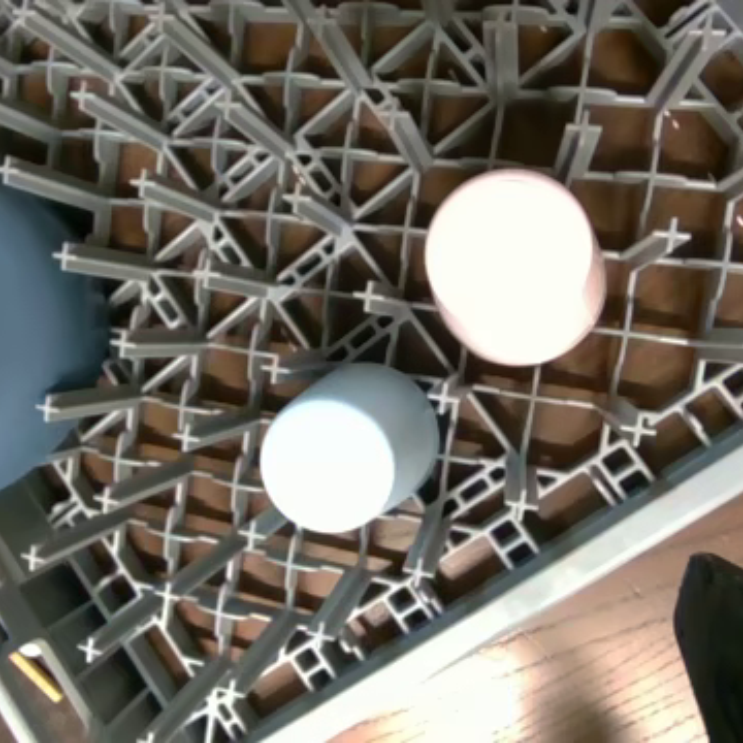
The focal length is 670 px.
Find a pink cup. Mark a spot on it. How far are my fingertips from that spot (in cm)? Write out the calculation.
Where the fingertips would meet: at (334, 614), depth ~ 9.5 cm
Pink cup: at (514, 261), depth ~ 22.8 cm
Ahead = object depth - fingertip depth = 22.8 - 9.5 = 13.3 cm
Right of the fingertips ~ 6.1 cm
Down from the fingertips ~ -7.1 cm
Straight-line distance = sqrt(ahead**2 + right**2 + down**2) = sqrt(13.3**2 + 6.1**2 + (-7.1)**2) = 16.3 cm
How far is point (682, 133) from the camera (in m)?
0.323
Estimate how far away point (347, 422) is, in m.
0.269
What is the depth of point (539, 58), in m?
0.336
